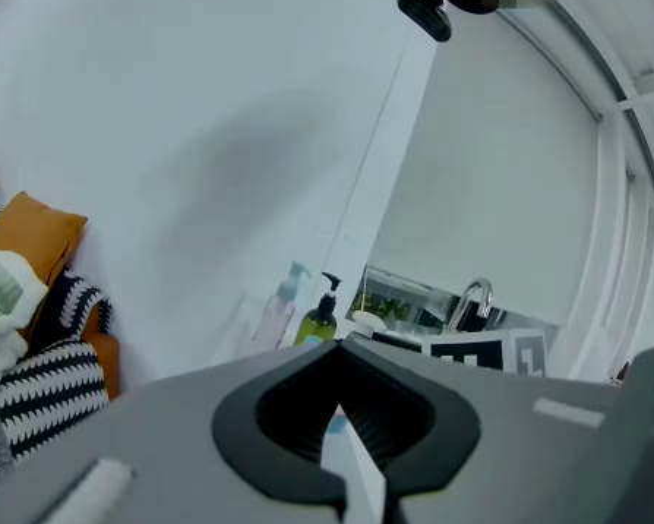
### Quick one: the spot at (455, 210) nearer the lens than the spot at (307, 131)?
no

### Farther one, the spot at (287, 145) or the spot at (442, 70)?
spot at (442, 70)

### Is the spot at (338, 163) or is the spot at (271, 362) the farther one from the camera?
spot at (338, 163)

